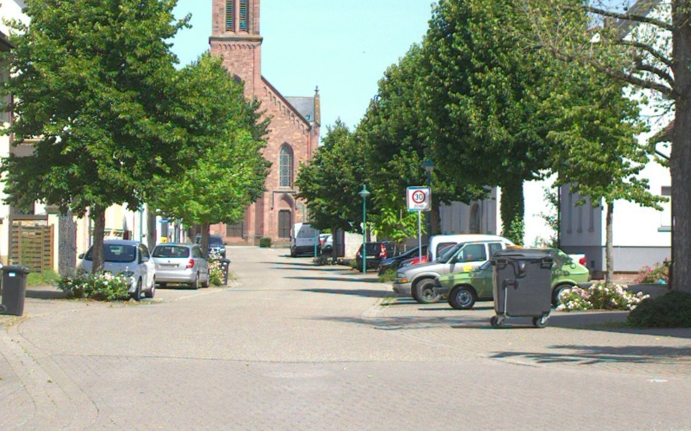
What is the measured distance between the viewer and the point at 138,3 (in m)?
50.8

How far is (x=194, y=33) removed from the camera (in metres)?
51.1

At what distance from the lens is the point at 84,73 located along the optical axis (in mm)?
49043

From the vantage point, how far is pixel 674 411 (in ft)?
54.8

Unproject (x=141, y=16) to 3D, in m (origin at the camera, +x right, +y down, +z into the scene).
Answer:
(-5.11, -4.95, 50.98)

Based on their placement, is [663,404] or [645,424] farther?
[663,404]

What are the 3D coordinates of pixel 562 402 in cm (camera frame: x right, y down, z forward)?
(182, 157, 1722)

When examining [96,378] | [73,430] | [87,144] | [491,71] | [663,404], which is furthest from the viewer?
[491,71]

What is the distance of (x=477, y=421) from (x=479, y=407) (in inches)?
41.5

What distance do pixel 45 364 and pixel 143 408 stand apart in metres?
5.13

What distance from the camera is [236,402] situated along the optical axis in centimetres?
1709

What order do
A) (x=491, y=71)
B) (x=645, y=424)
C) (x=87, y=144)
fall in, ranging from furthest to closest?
(x=491, y=71) > (x=87, y=144) > (x=645, y=424)

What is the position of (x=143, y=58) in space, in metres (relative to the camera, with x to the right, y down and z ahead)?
(-4.96, -3.83, 50.02)

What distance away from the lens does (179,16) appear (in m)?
49.9

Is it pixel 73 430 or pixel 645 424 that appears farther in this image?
pixel 645 424

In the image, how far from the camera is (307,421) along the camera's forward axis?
15.6m

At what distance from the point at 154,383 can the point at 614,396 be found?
4.25 meters

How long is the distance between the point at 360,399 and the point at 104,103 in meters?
33.3

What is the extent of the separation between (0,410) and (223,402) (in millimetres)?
2001

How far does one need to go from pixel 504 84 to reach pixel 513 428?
137 feet

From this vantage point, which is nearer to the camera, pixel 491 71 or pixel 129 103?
pixel 129 103

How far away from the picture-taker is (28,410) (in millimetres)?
16067

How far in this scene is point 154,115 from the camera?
49.6 metres
